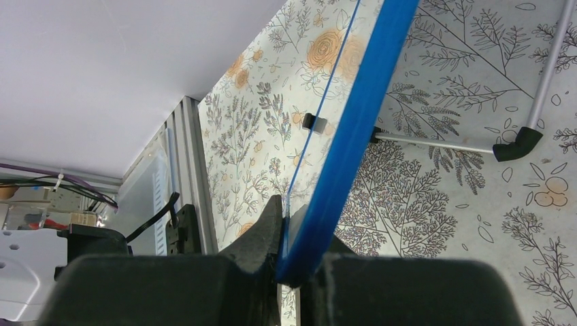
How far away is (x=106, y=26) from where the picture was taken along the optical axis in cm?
39.1

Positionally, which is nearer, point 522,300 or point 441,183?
point 522,300

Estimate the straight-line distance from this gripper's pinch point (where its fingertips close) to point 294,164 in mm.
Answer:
151

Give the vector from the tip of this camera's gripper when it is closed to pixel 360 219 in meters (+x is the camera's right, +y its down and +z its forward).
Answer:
(0.056, 0.024, 0.087)

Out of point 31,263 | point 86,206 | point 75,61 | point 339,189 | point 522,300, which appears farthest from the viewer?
point 86,206

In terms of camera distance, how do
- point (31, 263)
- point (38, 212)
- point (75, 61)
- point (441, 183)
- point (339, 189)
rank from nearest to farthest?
1. point (339, 189)
2. point (441, 183)
3. point (31, 263)
4. point (75, 61)
5. point (38, 212)

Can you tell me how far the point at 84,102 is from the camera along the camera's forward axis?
47.7 centimetres

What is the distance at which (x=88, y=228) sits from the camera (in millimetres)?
300

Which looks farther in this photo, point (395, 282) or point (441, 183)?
point (441, 183)

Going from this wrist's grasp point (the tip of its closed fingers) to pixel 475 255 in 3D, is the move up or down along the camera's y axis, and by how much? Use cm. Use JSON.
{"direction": "down", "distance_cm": 3.6}

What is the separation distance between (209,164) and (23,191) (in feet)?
1.613

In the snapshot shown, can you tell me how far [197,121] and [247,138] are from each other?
0.517 ft

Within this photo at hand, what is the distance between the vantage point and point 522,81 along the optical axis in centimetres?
18.2

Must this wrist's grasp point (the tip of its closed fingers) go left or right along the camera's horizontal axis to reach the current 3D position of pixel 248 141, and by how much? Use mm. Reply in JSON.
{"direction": "left", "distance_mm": 53}

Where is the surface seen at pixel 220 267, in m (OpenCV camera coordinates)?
(-0.008, 0.012, 0.034)

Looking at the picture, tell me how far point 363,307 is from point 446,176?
0.641ft

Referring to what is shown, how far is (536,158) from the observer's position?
0.554 ft

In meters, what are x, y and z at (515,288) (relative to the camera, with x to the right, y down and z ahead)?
(0.125, 0.068, 0.162)

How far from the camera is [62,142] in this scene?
529mm

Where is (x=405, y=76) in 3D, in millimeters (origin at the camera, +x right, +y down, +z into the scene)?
(93, -73, 239)

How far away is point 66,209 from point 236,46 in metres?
0.558

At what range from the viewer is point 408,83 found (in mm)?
235

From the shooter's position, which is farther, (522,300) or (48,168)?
(48,168)

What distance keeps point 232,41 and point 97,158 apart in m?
0.370

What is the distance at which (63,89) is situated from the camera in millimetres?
449

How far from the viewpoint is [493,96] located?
0.191 m

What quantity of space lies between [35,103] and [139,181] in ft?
0.662
